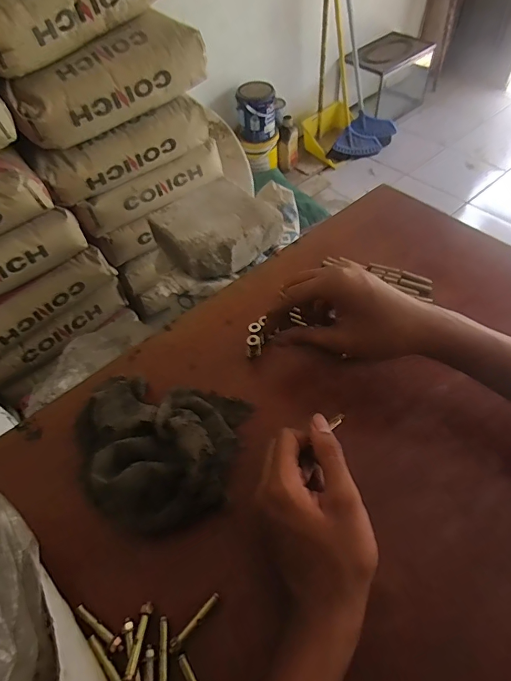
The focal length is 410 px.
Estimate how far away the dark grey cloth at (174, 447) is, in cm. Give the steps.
Opposite edges: (79, 416), (250, 416)
Physical size ≈ 15.3 cm
Size in pixels = 250 − 79 = 171 px
Depth = focal length × physical size ÷ size in pixels = 410 × 15.3 ÷ 171 = 36.7 cm
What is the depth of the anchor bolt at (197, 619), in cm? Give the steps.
Opposite edges: (216, 593), (169, 652)
Physical size ≈ 5.6 cm
Size in pixels = √((216 − 169)² + (652 − 593)²) = 75 px
Depth = focal length × physical size ÷ size in pixels = 410 × 5.6 ÷ 75 = 30.6 cm
